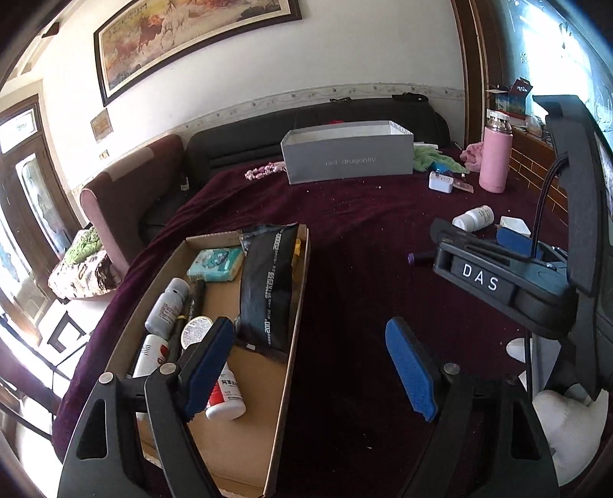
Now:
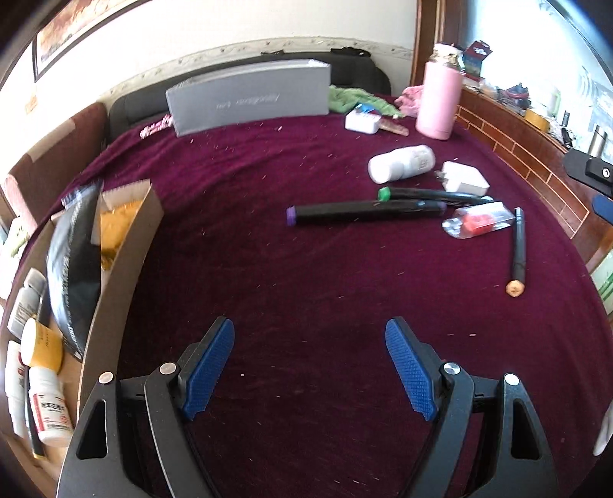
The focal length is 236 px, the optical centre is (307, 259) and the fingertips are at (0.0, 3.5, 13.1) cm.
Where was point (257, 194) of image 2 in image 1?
[382, 241]
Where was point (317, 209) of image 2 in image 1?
[426, 254]
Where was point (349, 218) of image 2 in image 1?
[447, 260]
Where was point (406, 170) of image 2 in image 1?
[476, 224]
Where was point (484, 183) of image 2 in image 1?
[529, 233]
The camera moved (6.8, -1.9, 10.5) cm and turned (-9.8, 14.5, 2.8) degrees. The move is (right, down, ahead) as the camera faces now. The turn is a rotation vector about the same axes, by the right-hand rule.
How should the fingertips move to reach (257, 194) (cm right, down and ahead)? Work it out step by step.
In image 1: (382, 241)
Lens distortion: too large to triangulate
Estimated depth ~ 21.9 cm
Right of the camera ~ -4.9 cm
Down from the camera ~ -6.3 cm
Offset = (right, down, depth) - fingertips = (-4.9, -6.3, 21.9) - (0.0, 3.5, 13.1) = (-4.9, -9.8, 8.8) cm
Between the fingers? no
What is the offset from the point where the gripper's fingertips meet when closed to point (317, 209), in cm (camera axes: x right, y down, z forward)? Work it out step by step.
In image 1: (426, 254)
Lens distortion: too large to triangulate
Estimated depth ~ 18.5 cm
Right of the camera = (x - centre x) * depth / focal length = (317 - 307) * 18.5 / 236 = 0.8 cm
Down from the camera = (y - centre y) * depth / focal length = (209 - 259) * 18.5 / 236 = -3.9 cm
Offset = (right, down, depth) - fingertips = (0.8, -3.9, 18.5) - (0.0, 3.5, 13.1) = (0.8, -7.4, 5.4) cm
Between the fingers? no
